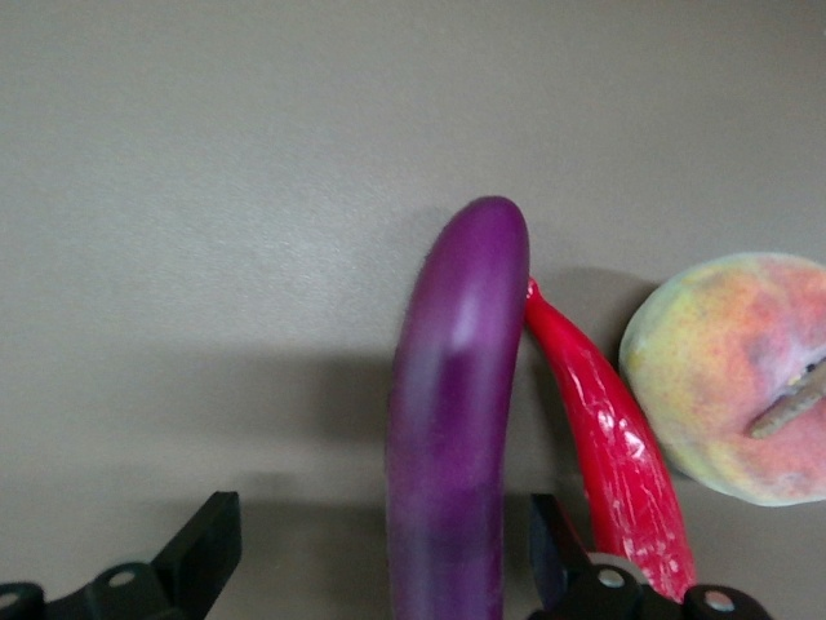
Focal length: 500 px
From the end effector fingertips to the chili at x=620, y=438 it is 3.1 in.
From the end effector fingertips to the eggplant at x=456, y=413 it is 1.7 in.
